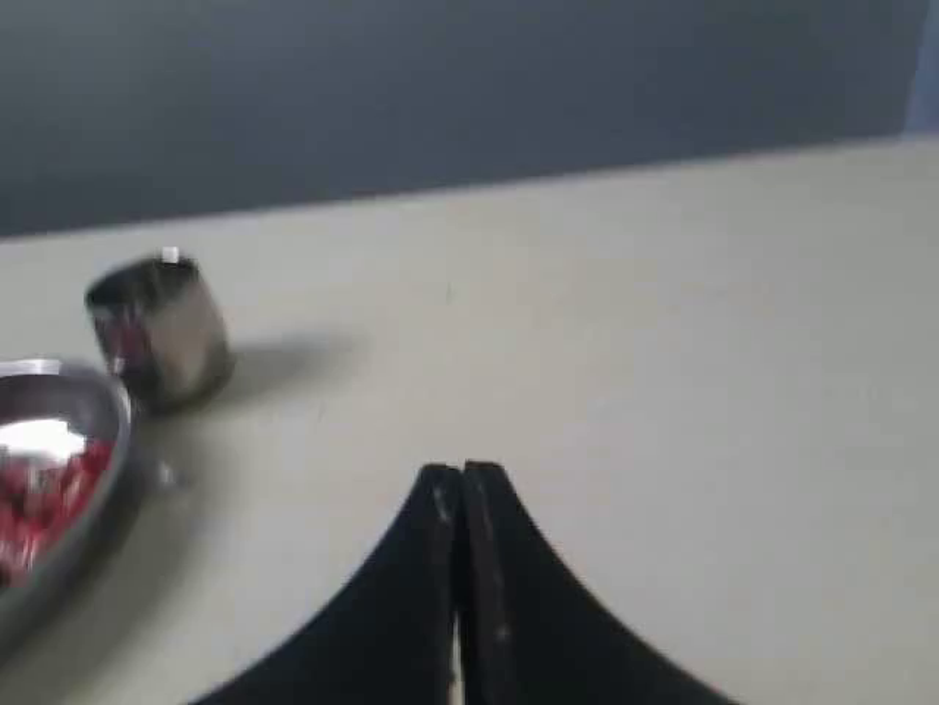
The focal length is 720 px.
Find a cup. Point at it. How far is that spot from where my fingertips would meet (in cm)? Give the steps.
Where the fingertips would meet: at (464, 514), depth ≈ 12.0 cm
Cup: at (159, 331), depth ≈ 43.4 cm
Forward = object depth - fingertip depth = 43.4 - 12.0 = 31.4 cm
Right of the fingertips ≈ -18.3 cm
Down from the fingertips ≈ -2.6 cm
Distance = √(forward² + right² + down²) = √(31.4² + (-18.3)² + (-2.6)²) = 36.4 cm
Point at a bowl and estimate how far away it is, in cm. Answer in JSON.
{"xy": [81, 520], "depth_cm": 34.0}
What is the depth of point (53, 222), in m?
0.875
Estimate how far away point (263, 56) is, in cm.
75.1
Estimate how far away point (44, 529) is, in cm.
37.9
